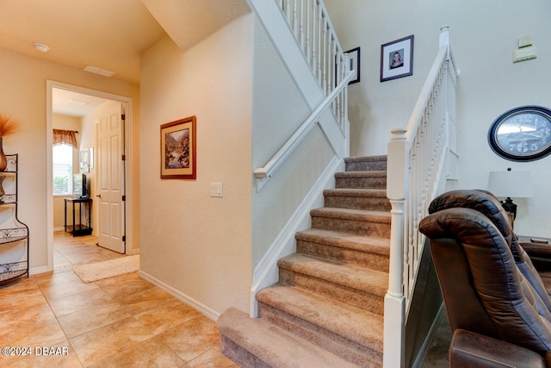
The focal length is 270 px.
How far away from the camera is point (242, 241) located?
1.99 m

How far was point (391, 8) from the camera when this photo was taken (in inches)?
132

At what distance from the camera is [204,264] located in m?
2.33

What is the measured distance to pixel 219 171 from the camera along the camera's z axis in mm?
2164

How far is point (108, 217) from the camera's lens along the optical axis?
14.7 feet

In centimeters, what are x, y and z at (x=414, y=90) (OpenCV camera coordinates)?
(167, -113, 319)

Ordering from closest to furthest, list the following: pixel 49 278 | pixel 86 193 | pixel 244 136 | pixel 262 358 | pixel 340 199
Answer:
pixel 262 358 < pixel 244 136 < pixel 340 199 < pixel 49 278 < pixel 86 193

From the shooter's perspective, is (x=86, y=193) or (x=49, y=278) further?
(x=86, y=193)

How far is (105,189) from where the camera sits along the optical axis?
4598mm

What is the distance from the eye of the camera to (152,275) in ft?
9.88

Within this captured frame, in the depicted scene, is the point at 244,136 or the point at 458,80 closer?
the point at 244,136

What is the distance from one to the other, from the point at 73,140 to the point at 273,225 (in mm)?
6452

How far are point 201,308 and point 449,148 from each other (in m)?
2.69

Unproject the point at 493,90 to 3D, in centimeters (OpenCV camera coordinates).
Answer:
(222, -95, 270)

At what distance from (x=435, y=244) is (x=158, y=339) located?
1939 mm

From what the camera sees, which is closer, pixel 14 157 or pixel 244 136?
pixel 244 136

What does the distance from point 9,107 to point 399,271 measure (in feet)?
14.5

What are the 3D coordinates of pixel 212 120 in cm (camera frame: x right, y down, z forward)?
(-53, -53, 222)

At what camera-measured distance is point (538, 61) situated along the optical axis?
2.49 meters

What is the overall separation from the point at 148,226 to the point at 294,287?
6.39 feet

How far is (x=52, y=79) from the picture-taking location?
3.45 m

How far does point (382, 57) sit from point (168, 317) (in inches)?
149

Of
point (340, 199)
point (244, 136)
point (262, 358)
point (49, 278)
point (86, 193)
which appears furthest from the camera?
point (86, 193)
